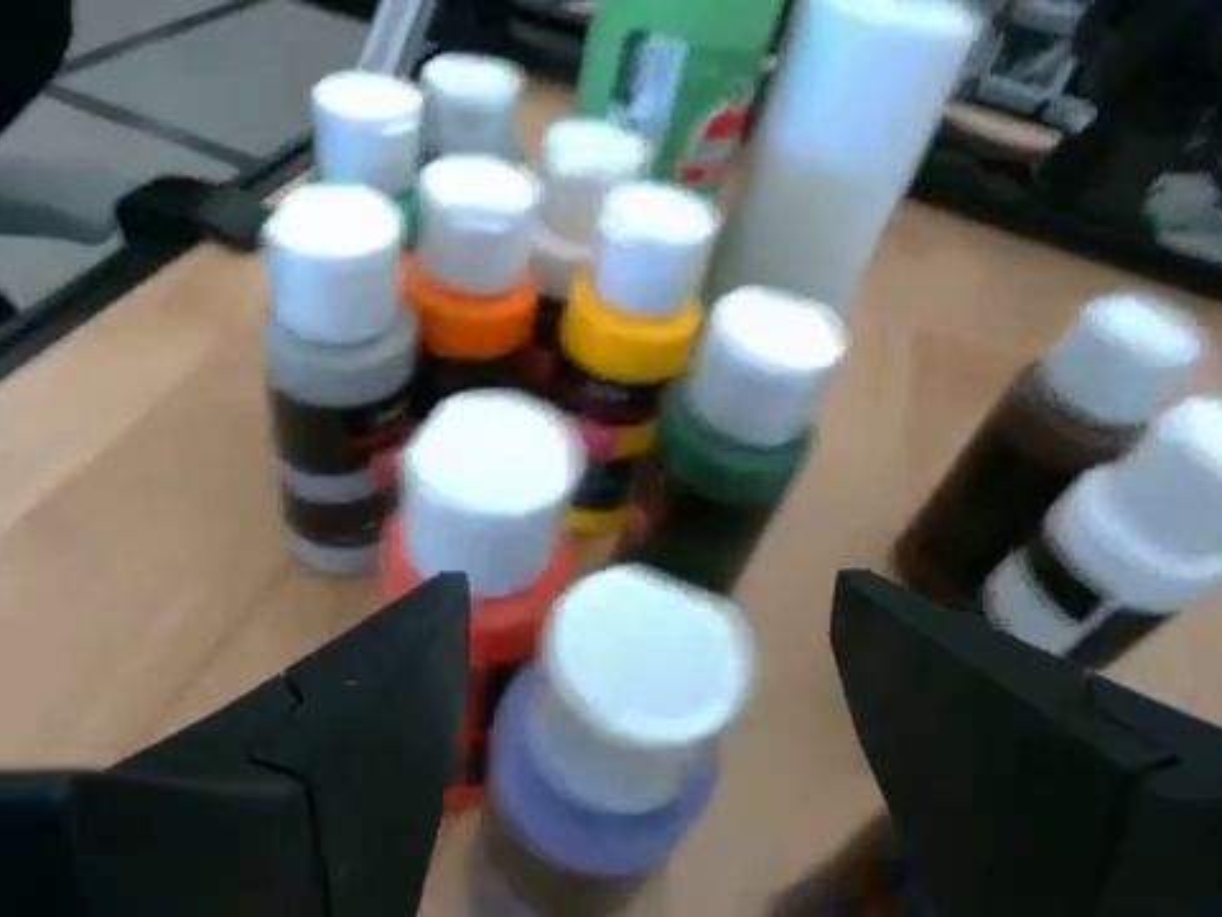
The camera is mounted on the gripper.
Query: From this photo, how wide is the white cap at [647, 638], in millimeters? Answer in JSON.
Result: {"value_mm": 25}
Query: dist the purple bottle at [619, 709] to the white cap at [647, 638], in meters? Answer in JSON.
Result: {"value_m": 0.010}
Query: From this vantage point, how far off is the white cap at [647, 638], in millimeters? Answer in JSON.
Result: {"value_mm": 109}
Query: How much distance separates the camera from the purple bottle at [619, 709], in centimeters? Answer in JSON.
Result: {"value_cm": 10.4}
